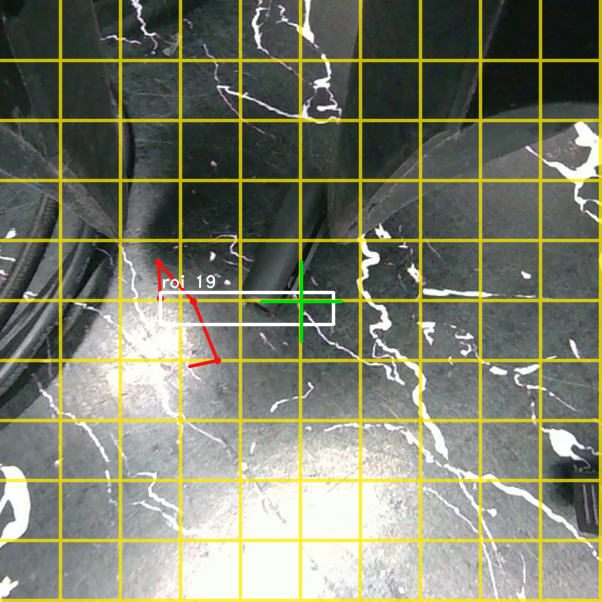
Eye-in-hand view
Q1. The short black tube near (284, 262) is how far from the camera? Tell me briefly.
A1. 0.149 metres.

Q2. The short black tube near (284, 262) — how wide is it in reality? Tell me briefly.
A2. Around 0.015 metres across.

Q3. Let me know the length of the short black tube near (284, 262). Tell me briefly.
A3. Estimated 0.045 metres.

